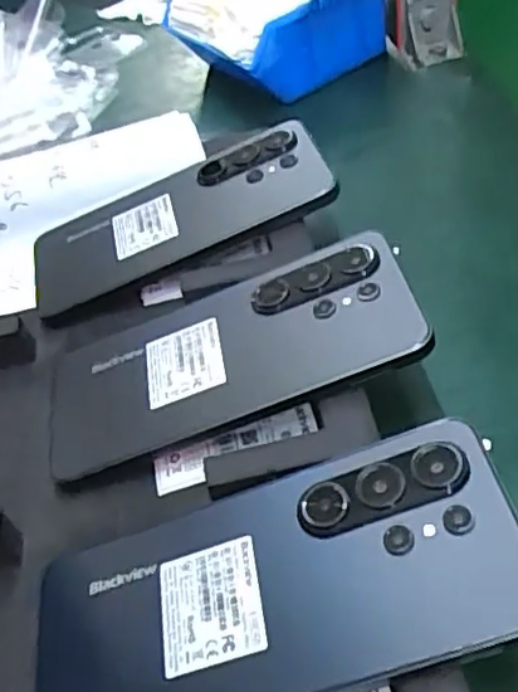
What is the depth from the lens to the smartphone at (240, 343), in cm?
32.2
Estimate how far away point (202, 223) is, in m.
0.392
